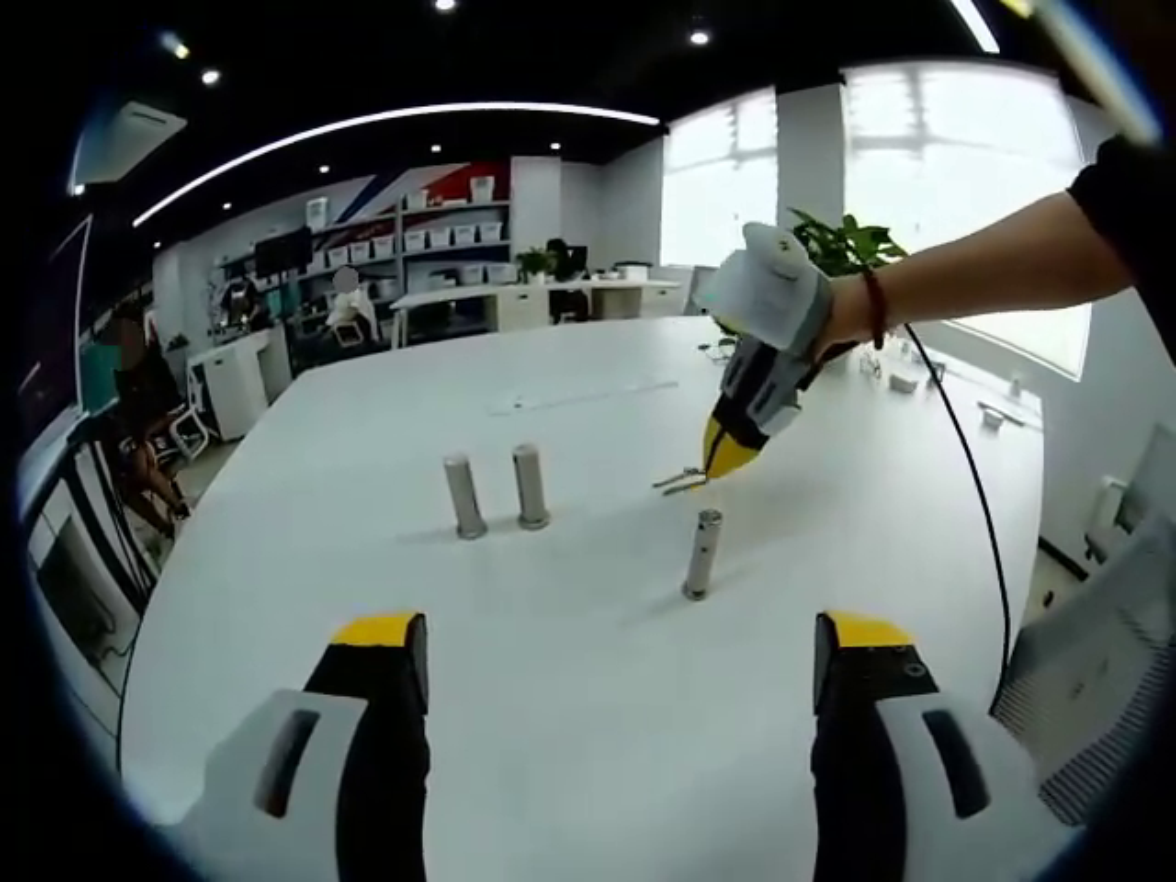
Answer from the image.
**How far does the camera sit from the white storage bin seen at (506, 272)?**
180.4 inches

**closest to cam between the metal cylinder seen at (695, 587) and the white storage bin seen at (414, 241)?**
The metal cylinder

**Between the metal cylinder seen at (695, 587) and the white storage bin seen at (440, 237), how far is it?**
204.2 inches

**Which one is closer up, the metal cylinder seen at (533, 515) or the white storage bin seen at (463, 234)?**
The metal cylinder

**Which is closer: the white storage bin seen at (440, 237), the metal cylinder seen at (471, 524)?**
The metal cylinder

